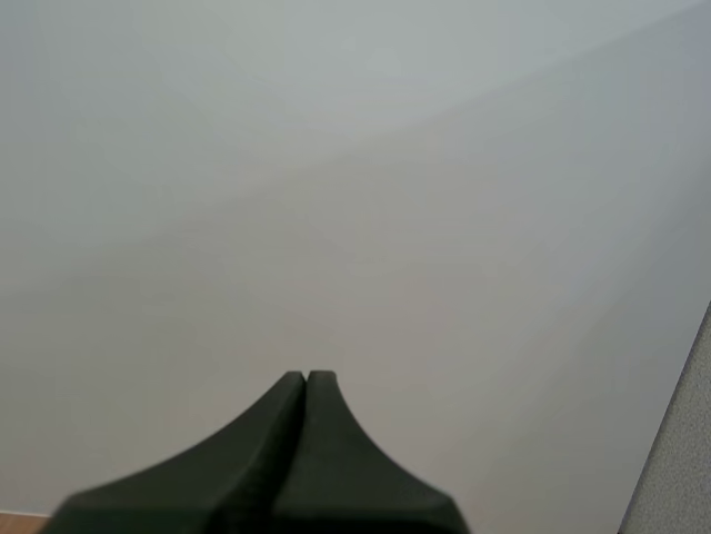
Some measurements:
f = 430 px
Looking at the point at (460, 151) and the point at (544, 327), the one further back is the point at (544, 327).
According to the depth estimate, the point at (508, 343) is 39.3 cm from the camera.
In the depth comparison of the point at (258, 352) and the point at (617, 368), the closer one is the point at (258, 352).
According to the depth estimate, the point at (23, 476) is 34.2 cm from the camera.
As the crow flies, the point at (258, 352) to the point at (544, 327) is 25.8 cm.
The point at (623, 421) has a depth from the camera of 43.7 cm.
